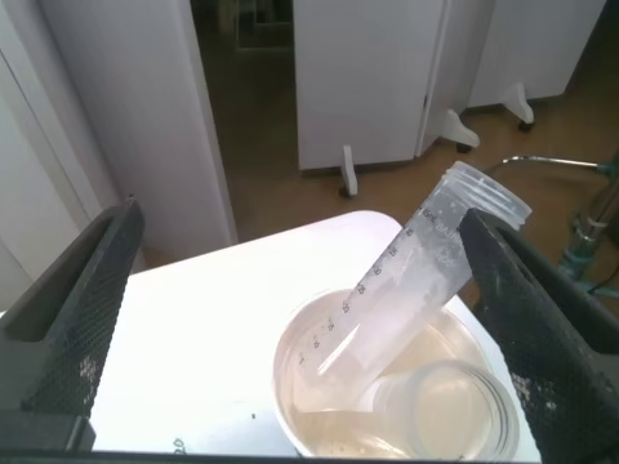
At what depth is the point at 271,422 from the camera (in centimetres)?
21.9

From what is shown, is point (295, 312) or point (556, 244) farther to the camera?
point (556, 244)

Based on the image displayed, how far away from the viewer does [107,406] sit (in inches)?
8.90

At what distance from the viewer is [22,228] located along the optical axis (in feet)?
2.86

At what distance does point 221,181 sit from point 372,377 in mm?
857

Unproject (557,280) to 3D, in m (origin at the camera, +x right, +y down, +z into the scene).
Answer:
(0.053, 0.010, 0.096)

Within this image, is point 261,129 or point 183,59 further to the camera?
point 261,129

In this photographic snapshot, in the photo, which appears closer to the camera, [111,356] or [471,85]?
[111,356]

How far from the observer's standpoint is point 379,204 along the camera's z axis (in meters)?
1.36

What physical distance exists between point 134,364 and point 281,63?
208.6 cm

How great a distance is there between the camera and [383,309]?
0.17 metres

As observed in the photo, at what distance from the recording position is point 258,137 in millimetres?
1683

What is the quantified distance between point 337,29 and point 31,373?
1.22m

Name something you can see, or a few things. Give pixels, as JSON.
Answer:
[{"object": "empty clear graduated tube", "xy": [399, 303]}]

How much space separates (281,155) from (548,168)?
89.2 cm

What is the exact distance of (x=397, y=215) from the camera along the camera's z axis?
1325 millimetres

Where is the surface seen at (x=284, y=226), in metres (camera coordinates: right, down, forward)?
(-0.082, -0.018, 1.334)

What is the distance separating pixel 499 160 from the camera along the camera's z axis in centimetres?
148.8
